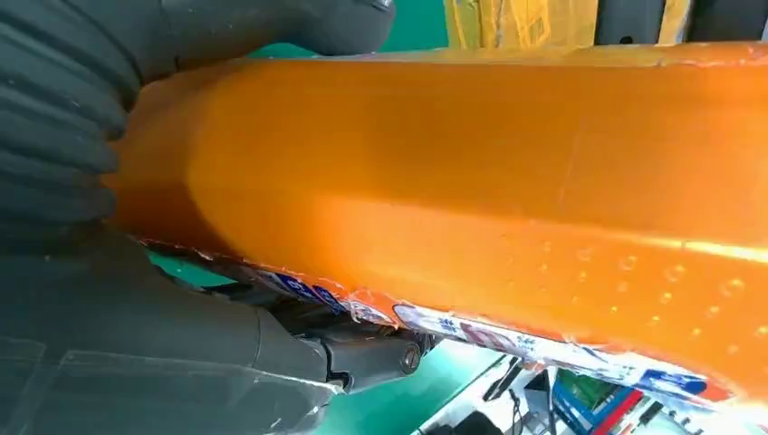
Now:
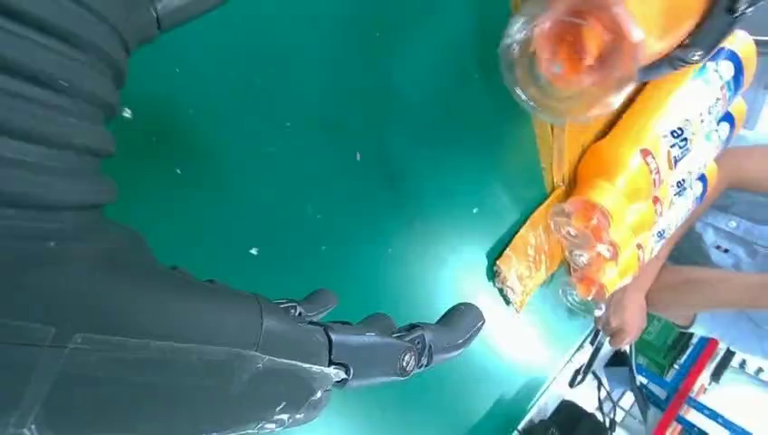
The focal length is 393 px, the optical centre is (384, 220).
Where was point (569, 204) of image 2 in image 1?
hidden
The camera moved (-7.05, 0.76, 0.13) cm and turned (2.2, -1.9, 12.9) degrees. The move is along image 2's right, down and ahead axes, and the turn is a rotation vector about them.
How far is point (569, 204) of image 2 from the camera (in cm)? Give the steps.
Match in image 1: hidden, so can't triangulate
Depth ≈ 43.6 cm
